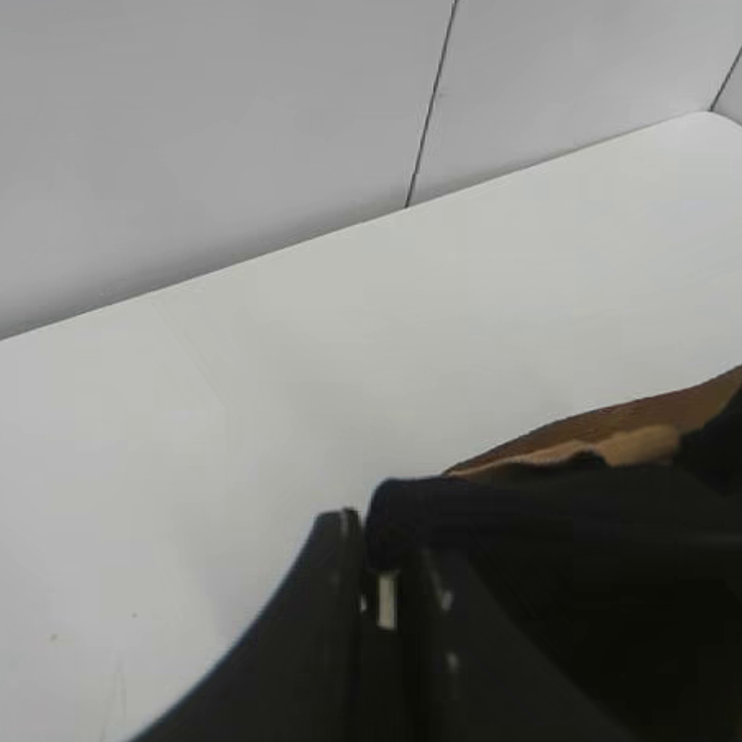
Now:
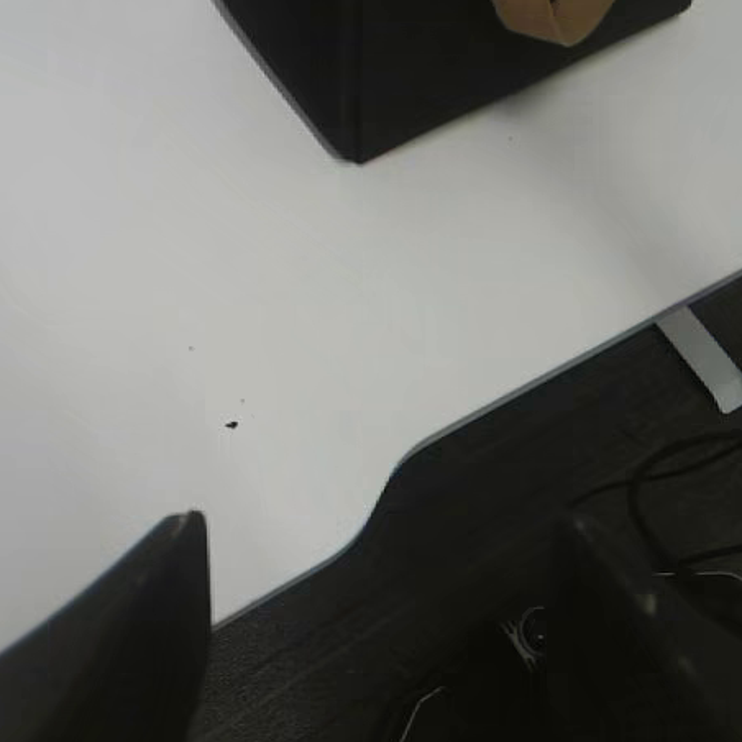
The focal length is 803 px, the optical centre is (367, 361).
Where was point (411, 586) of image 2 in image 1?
out of view
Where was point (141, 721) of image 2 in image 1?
on the gripper
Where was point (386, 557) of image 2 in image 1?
out of view
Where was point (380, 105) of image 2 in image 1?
out of view
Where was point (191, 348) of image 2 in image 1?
out of view
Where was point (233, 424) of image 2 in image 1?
out of view
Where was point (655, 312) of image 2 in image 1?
out of view
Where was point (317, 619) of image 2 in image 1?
out of view
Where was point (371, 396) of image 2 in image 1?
out of view
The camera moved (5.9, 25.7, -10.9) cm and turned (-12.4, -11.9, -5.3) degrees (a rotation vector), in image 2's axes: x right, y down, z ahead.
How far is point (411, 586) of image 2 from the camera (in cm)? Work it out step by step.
Same point in image 1: out of view, so can't triangulate
Estimated depth ≈ 110.3 cm
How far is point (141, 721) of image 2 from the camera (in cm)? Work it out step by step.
Same point in image 1: it moves with the camera, so can't triangulate
Estimated depth ≈ 8.9 cm
